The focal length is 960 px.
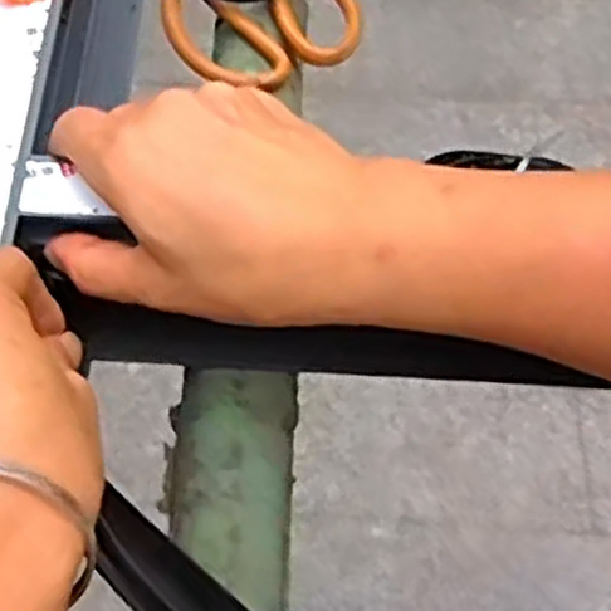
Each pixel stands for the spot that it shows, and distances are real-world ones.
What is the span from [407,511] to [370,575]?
11.2 cm

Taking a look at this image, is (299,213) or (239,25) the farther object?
(239,25)

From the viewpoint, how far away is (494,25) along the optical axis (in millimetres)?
2021

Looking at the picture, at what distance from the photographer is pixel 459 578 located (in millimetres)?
1456

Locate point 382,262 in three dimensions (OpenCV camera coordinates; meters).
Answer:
(0.023, -0.014, 0.298)

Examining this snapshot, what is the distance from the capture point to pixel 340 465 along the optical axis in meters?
1.51

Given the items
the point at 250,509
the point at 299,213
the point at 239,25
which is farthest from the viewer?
the point at 239,25

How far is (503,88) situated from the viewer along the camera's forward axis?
1975 millimetres

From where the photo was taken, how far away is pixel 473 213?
29.1 centimetres

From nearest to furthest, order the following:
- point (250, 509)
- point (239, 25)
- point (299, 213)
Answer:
point (299, 213)
point (250, 509)
point (239, 25)

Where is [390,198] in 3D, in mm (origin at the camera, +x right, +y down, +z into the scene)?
(26, -33, 299)

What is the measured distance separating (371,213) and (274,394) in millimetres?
132

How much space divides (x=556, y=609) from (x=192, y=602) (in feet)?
4.02

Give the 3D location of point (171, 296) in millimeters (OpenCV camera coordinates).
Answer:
(-47, -3, 329)

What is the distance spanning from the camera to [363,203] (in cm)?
30.0

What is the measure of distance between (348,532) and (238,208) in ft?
4.04

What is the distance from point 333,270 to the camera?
302 mm

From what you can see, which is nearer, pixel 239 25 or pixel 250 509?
pixel 250 509

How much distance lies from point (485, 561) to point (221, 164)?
1.27 metres

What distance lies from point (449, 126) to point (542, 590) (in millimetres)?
886

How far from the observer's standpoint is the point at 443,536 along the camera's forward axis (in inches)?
58.30

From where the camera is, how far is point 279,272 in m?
0.30
